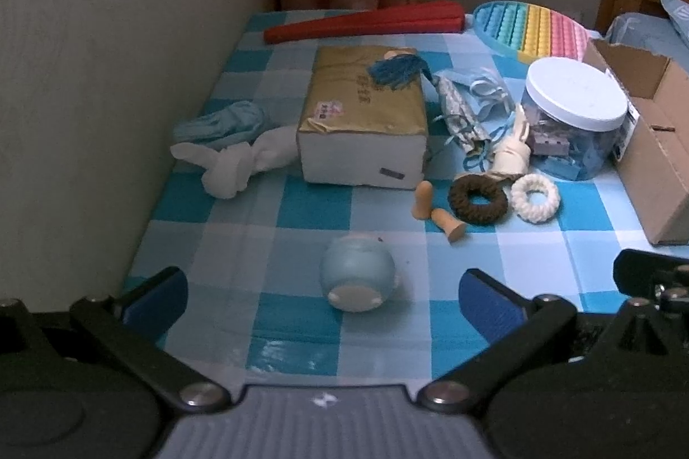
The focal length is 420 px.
For a two-finger grasp, how wide is the pale blue round squishy toy in cm?

4.5

Guess how far the gold tissue pack is from the lens. (Unit: cm)

30.5

The pale blue round squishy toy is how far from the camera in cm?

23.2

What's the distance to the empty cardboard box from the camera position in cm?

34.8

